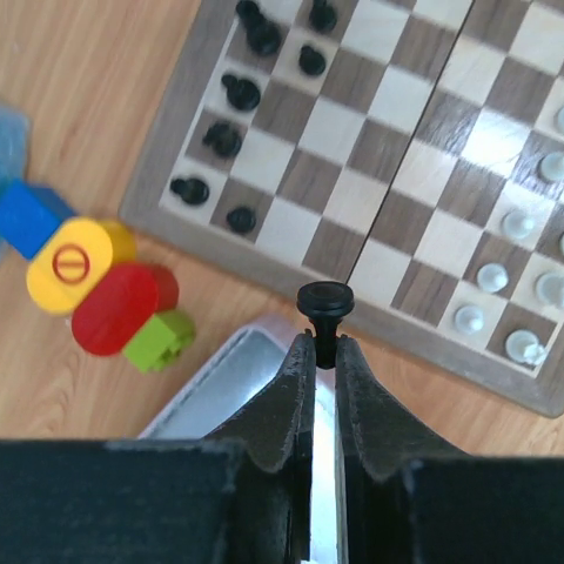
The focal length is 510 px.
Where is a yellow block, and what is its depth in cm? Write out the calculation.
Location: (89, 246)
Edges: (31, 298), (119, 223)
Size in pixels = √((119 − 31)² + (298 − 223)²) = 116 px
Physical size ≈ 6.9 cm
Depth = focal length × physical size ÷ size in pixels = 510 × 6.9 ÷ 116 = 30.3 cm
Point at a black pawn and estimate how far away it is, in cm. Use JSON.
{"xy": [241, 88], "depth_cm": 28.4}
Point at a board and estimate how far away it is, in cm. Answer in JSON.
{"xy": [380, 173], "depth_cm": 28.8}
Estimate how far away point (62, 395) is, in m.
0.34
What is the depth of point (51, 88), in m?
0.33
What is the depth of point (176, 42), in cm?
31.9
